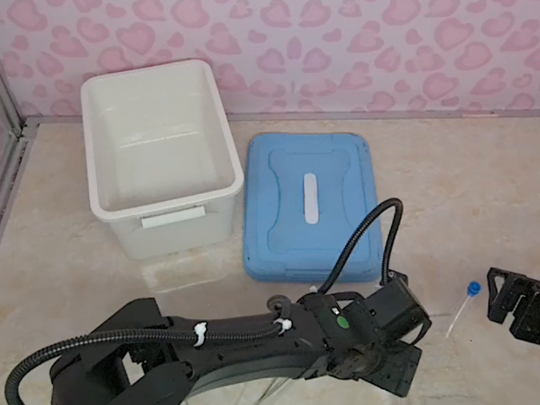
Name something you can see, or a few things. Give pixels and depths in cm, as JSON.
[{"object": "white plastic storage bin", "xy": [162, 163], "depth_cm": 115.4}, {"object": "clear glass stirring rod", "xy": [235, 403], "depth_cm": 86.3}]
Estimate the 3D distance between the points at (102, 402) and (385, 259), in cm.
42.0
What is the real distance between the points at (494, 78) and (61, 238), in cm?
90.4
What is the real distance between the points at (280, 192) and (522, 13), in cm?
55.7
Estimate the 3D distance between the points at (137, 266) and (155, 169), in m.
0.212
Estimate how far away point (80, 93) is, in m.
1.038
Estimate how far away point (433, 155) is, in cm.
117.6
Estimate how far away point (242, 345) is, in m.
0.530
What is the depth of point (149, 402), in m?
0.450
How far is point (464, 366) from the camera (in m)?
0.890
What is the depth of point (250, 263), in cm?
99.7
